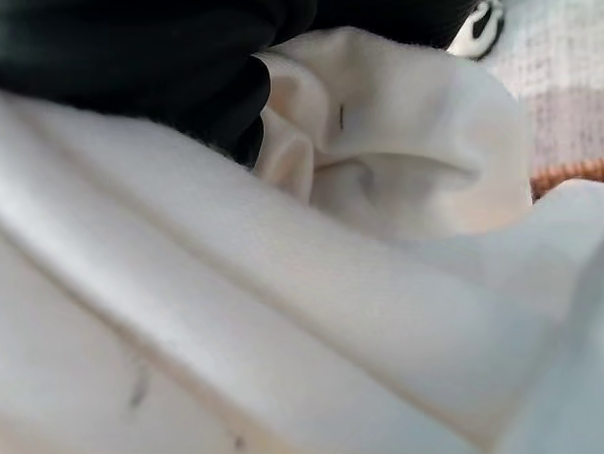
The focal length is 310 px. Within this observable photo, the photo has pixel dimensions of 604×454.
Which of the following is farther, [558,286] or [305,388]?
[558,286]

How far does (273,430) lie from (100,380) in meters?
0.03

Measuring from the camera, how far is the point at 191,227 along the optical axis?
0.05 metres

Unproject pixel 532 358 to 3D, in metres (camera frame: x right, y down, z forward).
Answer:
(0.049, 0.028, 0.067)

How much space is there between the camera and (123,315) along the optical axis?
1.70 inches

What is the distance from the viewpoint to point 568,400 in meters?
0.07

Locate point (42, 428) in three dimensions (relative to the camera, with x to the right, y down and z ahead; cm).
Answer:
(-4.1, 3.2, 4.5)

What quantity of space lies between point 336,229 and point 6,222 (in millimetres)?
54

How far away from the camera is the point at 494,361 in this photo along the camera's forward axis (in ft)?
0.20

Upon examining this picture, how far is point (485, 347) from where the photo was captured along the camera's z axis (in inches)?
2.42

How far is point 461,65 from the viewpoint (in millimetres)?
95

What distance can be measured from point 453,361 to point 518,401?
0.02 m

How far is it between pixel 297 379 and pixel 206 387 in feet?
0.05

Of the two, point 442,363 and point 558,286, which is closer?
point 442,363

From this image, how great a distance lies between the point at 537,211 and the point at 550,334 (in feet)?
0.12

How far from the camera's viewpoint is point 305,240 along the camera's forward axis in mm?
58

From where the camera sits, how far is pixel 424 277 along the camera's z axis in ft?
0.20

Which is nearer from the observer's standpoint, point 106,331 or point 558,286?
point 106,331

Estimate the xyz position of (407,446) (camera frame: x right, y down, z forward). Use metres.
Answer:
(0.016, 0.033, 0.046)

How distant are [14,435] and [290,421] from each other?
0.04 meters

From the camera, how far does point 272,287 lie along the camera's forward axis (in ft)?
0.20
